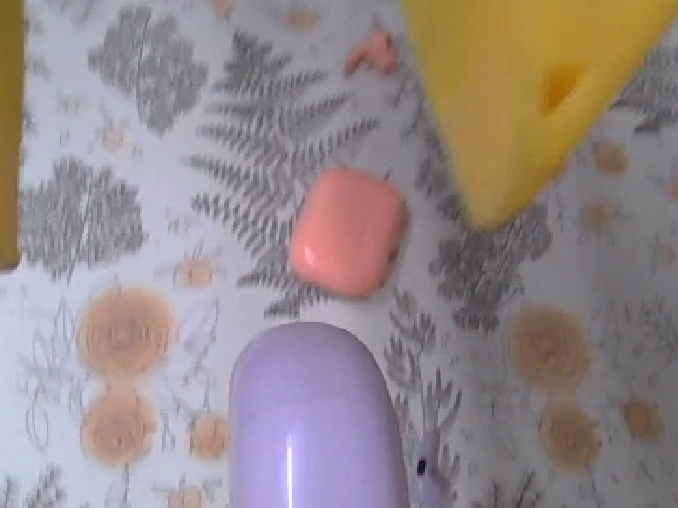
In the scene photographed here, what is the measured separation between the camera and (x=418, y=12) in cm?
11.2

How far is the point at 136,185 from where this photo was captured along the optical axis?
34.0 cm

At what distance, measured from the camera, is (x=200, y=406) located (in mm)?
306

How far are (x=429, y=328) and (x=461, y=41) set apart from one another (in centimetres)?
25.4

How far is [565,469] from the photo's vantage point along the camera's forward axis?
325 millimetres

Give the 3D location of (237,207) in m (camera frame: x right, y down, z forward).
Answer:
(-0.048, -0.022, 0.344)

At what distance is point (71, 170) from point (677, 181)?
0.313 metres

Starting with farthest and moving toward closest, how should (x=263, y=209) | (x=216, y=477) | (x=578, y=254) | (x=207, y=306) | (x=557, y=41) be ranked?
1. (x=578, y=254)
2. (x=263, y=209)
3. (x=207, y=306)
4. (x=216, y=477)
5. (x=557, y=41)

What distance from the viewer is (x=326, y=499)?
7.7 cm

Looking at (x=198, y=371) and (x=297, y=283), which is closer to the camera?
(x=198, y=371)

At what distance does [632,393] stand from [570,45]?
0.992 feet

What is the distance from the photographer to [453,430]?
0.322 metres

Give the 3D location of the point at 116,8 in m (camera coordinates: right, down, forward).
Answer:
(-0.115, -0.127, 0.376)

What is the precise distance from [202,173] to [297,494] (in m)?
0.285

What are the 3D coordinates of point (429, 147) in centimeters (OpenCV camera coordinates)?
(4.6, -5.4, 37.7)

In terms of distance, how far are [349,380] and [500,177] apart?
3.0cm

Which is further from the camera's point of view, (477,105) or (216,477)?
(216,477)

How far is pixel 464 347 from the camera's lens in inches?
13.32

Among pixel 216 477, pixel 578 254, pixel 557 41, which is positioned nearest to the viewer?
pixel 557 41

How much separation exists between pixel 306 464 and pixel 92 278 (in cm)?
26.2

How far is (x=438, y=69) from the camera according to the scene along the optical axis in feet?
0.342

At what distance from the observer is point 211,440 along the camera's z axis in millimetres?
301
